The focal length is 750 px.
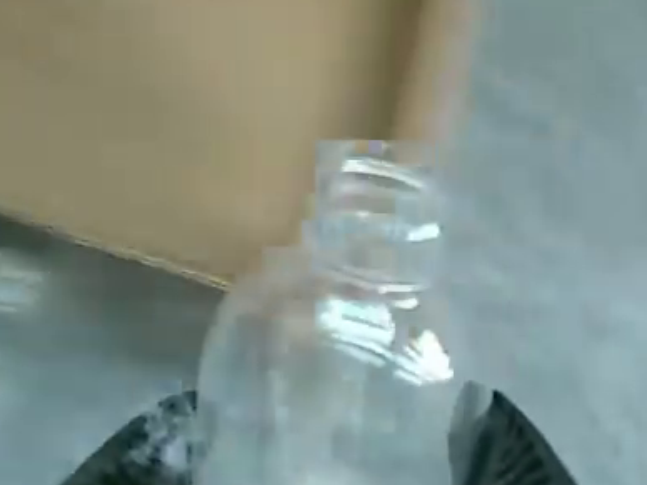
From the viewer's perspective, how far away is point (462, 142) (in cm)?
24.4

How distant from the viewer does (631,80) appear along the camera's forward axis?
25.3 centimetres

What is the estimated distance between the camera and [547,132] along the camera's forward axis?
0.812ft

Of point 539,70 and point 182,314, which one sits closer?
point 182,314

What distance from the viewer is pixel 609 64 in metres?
0.252

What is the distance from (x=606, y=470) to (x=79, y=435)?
0.164 meters

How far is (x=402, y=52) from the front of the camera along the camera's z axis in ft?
0.798

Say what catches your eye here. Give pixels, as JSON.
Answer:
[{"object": "open-necked bottle", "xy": [341, 325]}]

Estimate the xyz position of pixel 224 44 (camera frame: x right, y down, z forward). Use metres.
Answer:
(-0.031, -0.061, 0.237)

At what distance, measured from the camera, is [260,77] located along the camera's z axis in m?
0.237

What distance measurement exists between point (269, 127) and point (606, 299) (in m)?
0.122

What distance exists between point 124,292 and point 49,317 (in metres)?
0.023

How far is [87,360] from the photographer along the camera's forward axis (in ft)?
0.732

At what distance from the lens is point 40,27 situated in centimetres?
23.0

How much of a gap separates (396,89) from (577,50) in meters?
0.064

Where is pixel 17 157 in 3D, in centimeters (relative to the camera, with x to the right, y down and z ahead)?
(-9.0, -2.5, 22.6)
